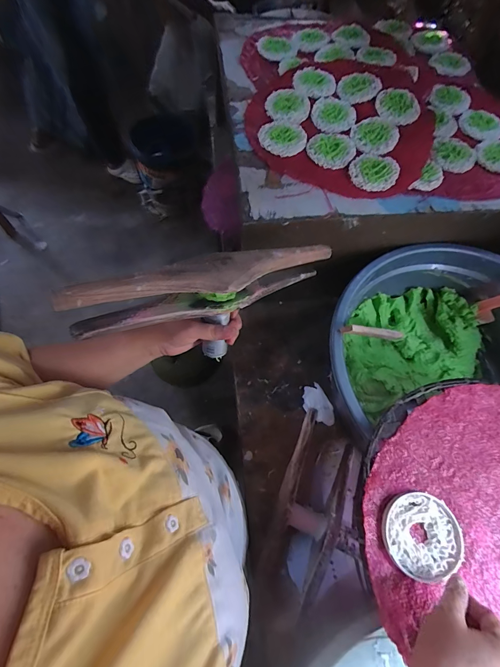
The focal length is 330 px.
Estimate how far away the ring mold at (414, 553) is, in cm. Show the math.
Edge pixels: (422, 492), (422, 583)
Real span ≈ 10.2 cm
Apparent span = 583 - 492 = 91 px
Distance = focal length * real span / apparent span = 330 * 10.2 / 91 = 37.0 cm
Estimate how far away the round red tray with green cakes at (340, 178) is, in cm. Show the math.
Edge pixels: (245, 112), (425, 161)
Real span ≈ 32.8 cm
Apparent span = sqrt((425 - 245)^2 + (161 - 112)^2) = 187 px
Distance = focal length * real span / apparent span = 330 * 32.8 / 187 = 57.9 cm
